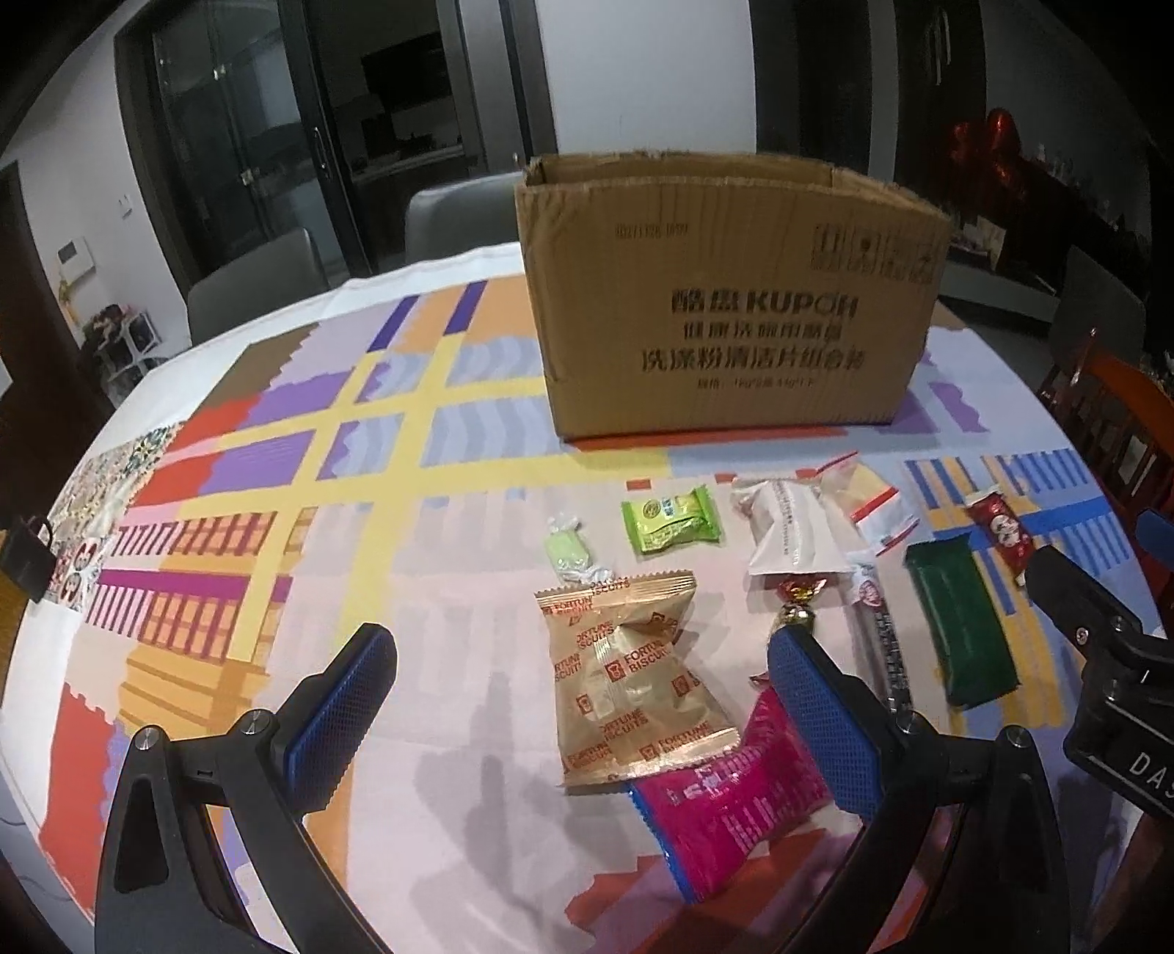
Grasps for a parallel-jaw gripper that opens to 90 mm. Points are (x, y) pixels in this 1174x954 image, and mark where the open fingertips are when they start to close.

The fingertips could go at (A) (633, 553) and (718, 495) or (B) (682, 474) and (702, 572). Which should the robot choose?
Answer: B

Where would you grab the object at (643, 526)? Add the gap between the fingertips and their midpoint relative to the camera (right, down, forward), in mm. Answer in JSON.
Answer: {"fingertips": [[664, 481], [694, 570]], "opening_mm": 58, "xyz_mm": [49, 12, 225]}

